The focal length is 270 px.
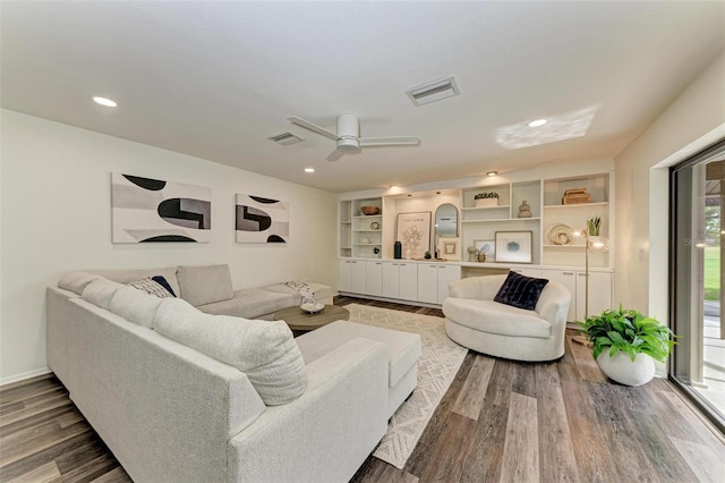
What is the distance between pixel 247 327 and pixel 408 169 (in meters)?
3.61

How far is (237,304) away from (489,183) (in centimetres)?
415

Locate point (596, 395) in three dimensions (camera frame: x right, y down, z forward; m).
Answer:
(1.90, 1.25, 2.21)

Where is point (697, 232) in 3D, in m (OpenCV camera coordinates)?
(2.75, -0.07, 2.23)

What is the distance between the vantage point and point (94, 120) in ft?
8.32

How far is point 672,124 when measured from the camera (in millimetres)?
2143

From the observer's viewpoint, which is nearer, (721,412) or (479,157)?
(721,412)

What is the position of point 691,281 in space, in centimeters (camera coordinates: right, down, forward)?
(276, 34, 228)

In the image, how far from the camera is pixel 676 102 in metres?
2.07

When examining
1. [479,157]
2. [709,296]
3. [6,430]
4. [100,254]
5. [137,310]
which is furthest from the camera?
[479,157]

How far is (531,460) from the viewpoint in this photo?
157cm

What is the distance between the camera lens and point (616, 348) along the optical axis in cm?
230

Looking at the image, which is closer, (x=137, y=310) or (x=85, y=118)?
(x=137, y=310)

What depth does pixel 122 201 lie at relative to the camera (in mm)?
2963

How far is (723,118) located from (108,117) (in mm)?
4498

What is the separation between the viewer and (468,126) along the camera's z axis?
2.59 metres

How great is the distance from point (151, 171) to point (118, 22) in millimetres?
2220

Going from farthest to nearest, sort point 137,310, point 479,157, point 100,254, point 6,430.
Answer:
point 479,157 > point 100,254 > point 6,430 > point 137,310

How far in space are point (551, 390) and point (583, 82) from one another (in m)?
2.37

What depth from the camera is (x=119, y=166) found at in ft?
9.68

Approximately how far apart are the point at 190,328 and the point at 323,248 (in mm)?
4656

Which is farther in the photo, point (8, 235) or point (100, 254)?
point (100, 254)

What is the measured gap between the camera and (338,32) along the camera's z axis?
142 cm
